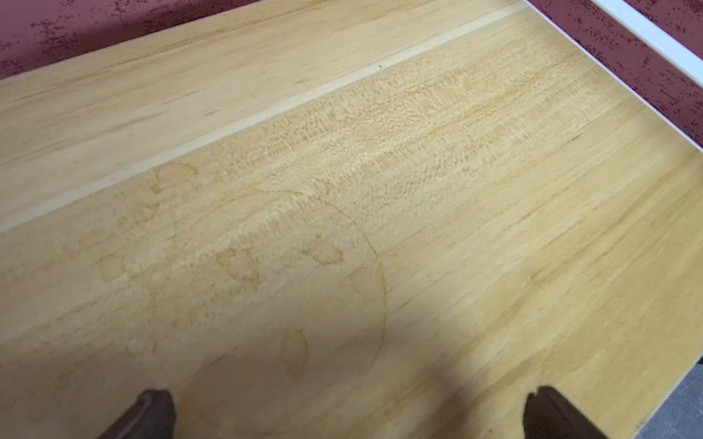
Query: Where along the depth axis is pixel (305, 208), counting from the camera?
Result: 13.4 cm
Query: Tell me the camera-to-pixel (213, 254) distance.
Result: 12.3 cm
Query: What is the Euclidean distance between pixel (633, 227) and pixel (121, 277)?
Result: 16.8 cm
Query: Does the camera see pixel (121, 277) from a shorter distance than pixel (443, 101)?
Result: Yes
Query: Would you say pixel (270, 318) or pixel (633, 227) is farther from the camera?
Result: Pixel (633, 227)
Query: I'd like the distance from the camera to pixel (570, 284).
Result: 13.4 cm
